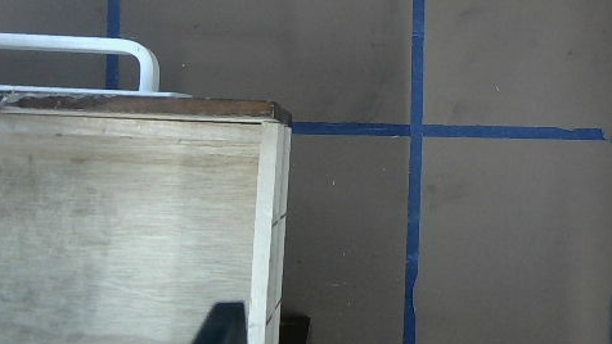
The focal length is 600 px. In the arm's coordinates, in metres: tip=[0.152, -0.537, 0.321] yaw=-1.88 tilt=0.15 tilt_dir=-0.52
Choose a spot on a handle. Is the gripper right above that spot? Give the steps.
Handle: at (126, 46)
Spot straight below the gripper: (384, 177)
Error right in the picture ~ -0.152 m
Error up in the picture ~ 0.095 m
Picture right, in the arm's axes = (cos(yaw), sin(yaw)) = (cos(-1.88), sin(-1.88)) = (-0.304, -0.953)
Picture up, in the arm's axes = (-sin(yaw), cos(yaw)) = (0.953, -0.304)
Move = error right * picture right + error up * picture up = -0.152 * (-0.304, -0.953) + 0.095 * (0.953, -0.304) = (0.137, 0.116) m
New position = tip + move = (0.152, -0.537) + (0.137, 0.116) = (0.289, -0.421) m
Distance to move = sqrt(0.137**2 + 0.116**2) = 0.180 m
Lined up (within 0.02 m)? 0.180 >= 0.02, so no
